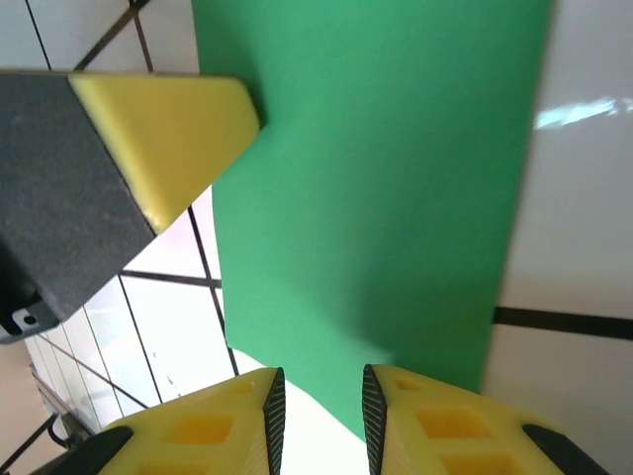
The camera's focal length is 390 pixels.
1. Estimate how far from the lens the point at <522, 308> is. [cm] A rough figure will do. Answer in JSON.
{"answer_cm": 7}
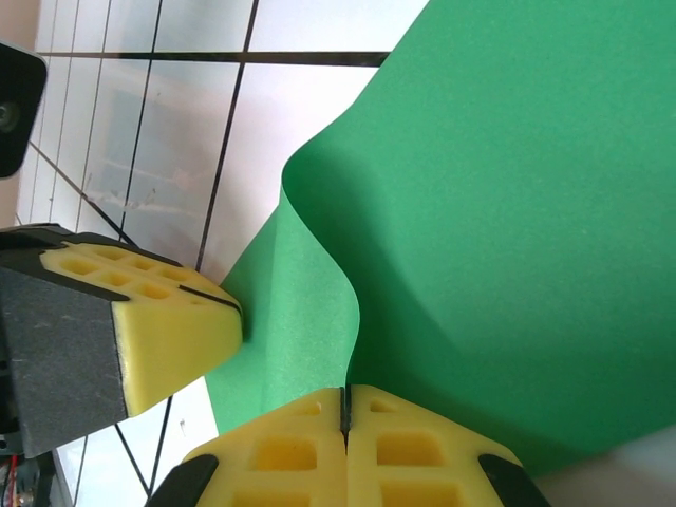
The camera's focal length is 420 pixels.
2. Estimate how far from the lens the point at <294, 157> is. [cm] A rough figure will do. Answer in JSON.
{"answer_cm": 12}
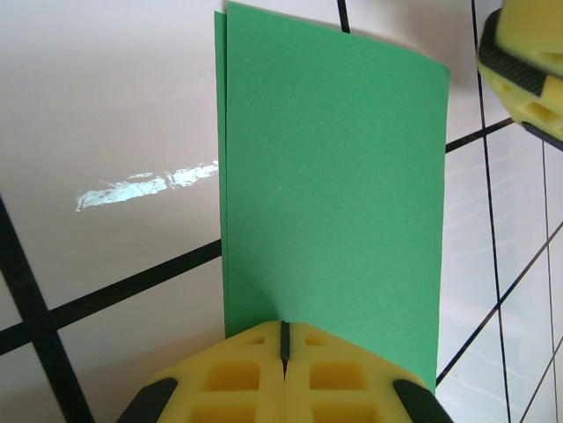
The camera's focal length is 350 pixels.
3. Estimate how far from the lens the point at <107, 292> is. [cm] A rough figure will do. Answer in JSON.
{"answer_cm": 7}
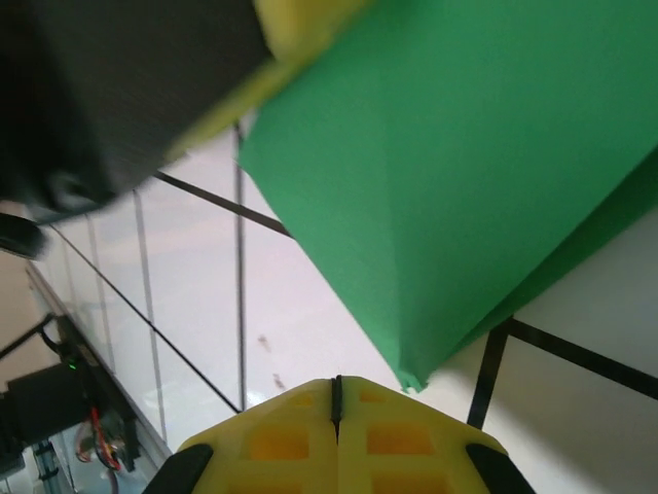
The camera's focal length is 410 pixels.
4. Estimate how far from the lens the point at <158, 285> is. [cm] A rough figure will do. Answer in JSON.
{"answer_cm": 23}
